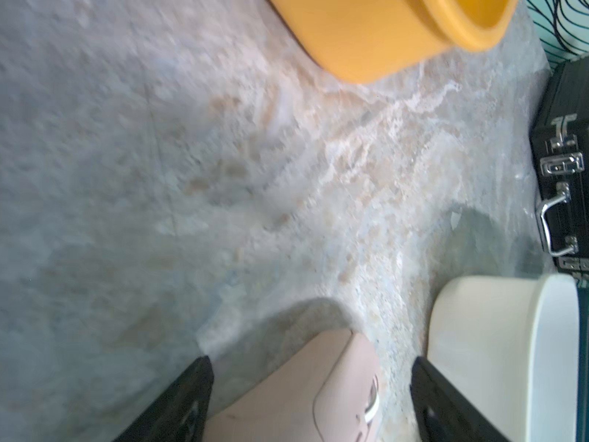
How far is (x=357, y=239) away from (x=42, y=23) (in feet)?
0.462

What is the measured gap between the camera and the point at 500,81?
0.873 feet

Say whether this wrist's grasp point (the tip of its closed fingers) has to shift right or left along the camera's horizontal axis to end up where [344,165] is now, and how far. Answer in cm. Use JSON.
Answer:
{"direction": "right", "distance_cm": 2.2}

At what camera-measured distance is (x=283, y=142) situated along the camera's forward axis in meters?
0.116

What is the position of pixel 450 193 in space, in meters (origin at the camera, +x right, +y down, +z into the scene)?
(0.135, -0.022, 0.205)

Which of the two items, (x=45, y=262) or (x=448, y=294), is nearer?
(x=45, y=262)

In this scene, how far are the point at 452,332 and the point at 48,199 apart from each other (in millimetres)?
220

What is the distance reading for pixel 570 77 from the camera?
0.344 m

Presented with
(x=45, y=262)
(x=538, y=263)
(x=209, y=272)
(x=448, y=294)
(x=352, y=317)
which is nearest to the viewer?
(x=45, y=262)

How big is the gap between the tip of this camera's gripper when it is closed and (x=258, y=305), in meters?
0.031

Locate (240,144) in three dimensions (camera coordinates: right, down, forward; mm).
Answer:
(-22, -30, 105)

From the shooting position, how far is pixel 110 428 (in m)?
0.081

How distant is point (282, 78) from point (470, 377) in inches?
8.02

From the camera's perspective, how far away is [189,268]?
0.309 feet

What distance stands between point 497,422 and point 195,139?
219 millimetres

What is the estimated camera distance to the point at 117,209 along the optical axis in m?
0.083

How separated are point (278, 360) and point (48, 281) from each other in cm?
8.6

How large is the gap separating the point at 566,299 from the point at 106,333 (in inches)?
12.84

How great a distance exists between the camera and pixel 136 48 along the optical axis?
8.6 cm

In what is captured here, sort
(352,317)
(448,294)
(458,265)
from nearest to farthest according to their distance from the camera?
(352,317)
(448,294)
(458,265)

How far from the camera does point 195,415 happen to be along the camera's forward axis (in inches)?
3.25

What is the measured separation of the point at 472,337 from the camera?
0.156 meters

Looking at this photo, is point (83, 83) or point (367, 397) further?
point (367, 397)

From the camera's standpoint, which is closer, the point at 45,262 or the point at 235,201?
the point at 45,262

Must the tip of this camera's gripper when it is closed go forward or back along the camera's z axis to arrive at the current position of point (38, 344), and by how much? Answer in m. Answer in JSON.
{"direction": "back", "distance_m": 0.021}

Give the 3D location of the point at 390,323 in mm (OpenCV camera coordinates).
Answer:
(64, 64, 159)

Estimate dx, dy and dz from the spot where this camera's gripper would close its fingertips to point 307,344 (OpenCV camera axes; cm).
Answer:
(0.1, 0.4, 2.6)
